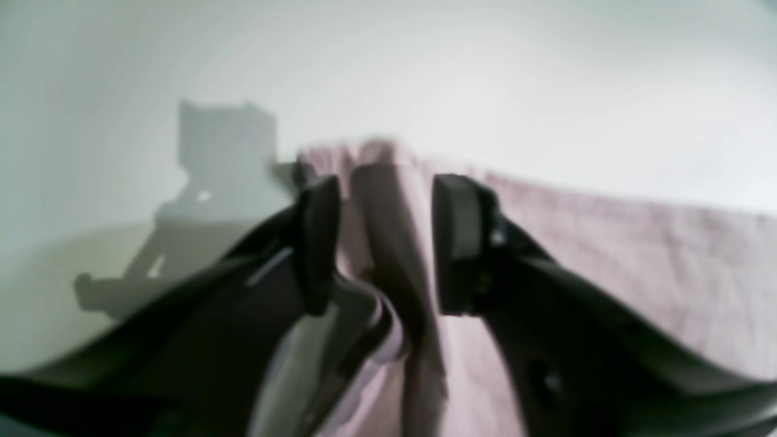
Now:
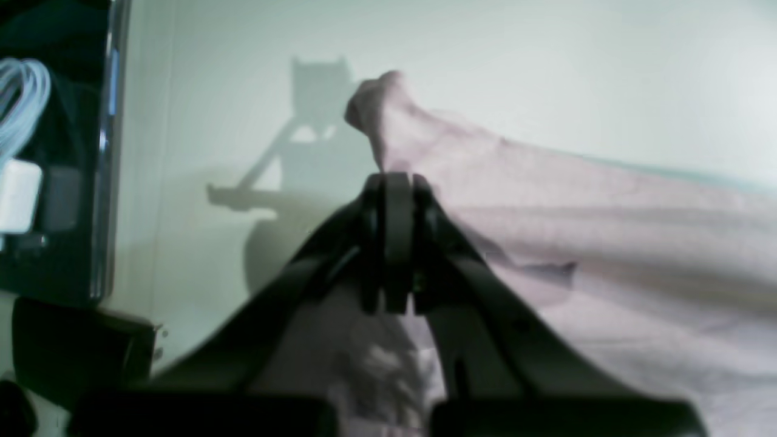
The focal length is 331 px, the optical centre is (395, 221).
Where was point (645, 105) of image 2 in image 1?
[589, 116]
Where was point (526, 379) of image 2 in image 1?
on the gripper
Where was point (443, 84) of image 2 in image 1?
[379, 58]
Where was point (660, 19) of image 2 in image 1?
[599, 37]
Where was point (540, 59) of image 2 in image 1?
[488, 52]
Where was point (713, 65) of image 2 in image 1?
[645, 88]
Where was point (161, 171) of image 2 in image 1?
out of view
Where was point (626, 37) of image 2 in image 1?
[569, 47]
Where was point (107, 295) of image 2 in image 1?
out of view
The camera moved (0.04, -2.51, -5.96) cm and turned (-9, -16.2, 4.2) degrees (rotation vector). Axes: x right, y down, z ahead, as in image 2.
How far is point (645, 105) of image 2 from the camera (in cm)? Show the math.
Same point in image 1: (589, 116)
Lens distortion: small
Corrected for the turn = (589, 116) rotated by (9, 16.2, -4.2) degrees = (756, -7)
Disparity in y = -7 - 105 = -112 px
Pixels from centre = -7 - 221 = -228 px
Depth = (focal length * move down - pixels from centre * move ahead) / disparity = (331 * (-2.51) - (-228) * (-5.96)) / (-112) = (-830.81 - 1358.88) / (-112) = -2189.69 / (-112) = 19.6 cm
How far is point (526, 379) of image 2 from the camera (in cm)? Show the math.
Same point in image 1: it moves with the camera, so can't triangulate
Depth: about 5.3 cm
